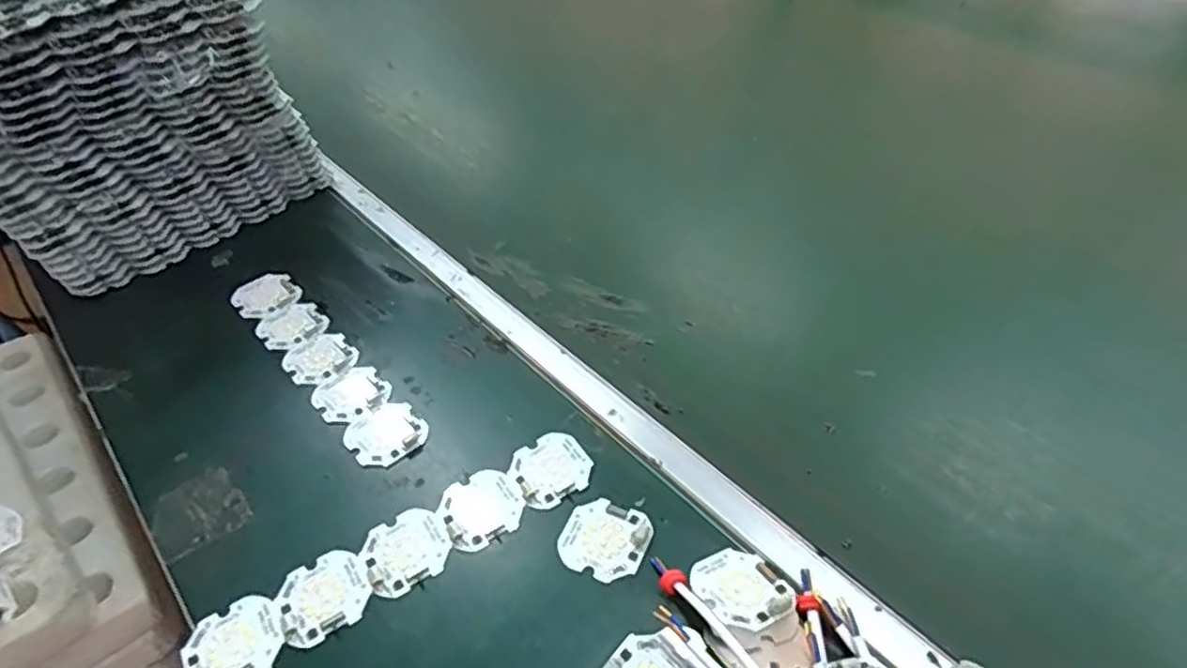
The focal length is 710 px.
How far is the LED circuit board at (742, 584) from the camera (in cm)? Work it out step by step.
Endpoints: (709, 556), (772, 623)
Physical size ≈ 4.9 cm
Size in the image = √((772 - 709)² + (623 - 556)²) = 92 px
Distance = focal length · physical size / size in the image = 710 · 4.9 / 92 = 37.8 cm
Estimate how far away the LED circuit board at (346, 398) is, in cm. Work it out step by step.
Endpoints: (323, 420), (387, 381)
Physical size ≈ 5.1 cm
Size in the image = √((387 - 323)² + (420 - 381)²) = 75 px
Distance = focal length · physical size / size in the image = 710 · 5.1 / 75 = 48.3 cm
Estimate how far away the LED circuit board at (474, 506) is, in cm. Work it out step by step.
Endpoints: (447, 530), (521, 490)
Physical size ≈ 5.0 cm
Size in the image = √((521 - 447)² + (530 - 490)²) = 84 px
Distance = focal length · physical size / size in the image = 710 · 5.0 / 84 = 42.3 cm
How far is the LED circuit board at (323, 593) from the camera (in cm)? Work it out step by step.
Endpoints: (281, 620), (367, 574)
Physical size ≈ 5.3 cm
Size in the image = √((367 - 281)² + (620 - 574)²) = 98 px
Distance = focal length · physical size / size in the image = 710 · 5.3 / 98 = 38.4 cm
